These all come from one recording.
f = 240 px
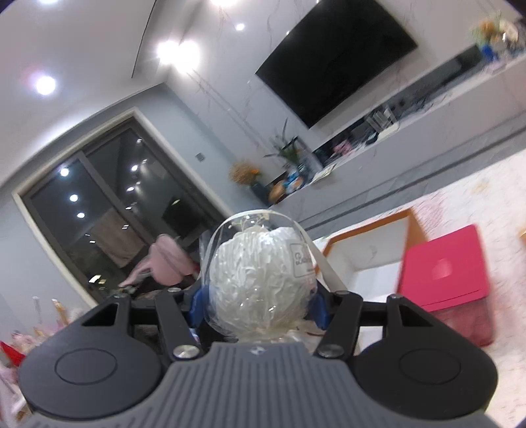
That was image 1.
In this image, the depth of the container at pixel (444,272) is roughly 0.23 metres.
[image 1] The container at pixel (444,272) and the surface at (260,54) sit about 2.14 metres from each other.
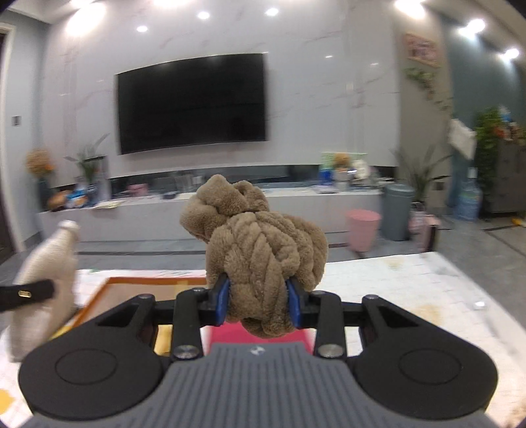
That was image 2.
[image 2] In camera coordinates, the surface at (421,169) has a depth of 1.92 metres.
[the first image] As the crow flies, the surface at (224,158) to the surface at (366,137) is 1.63 metres.
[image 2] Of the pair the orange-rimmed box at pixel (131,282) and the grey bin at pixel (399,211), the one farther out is the grey bin.
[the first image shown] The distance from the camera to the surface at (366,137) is 1.75 metres.
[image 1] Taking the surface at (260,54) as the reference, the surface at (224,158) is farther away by 1.03 metres.
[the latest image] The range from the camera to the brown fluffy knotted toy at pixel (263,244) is 0.13 metres.
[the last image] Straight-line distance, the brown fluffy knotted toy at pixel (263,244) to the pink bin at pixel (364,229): 1.46 metres.
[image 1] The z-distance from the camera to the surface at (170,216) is 2.48 metres.
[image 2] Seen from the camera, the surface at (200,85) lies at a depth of 1.53 metres.
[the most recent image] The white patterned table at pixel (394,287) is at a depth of 0.51 metres.
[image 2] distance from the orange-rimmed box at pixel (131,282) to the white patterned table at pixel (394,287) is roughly 0.56 metres
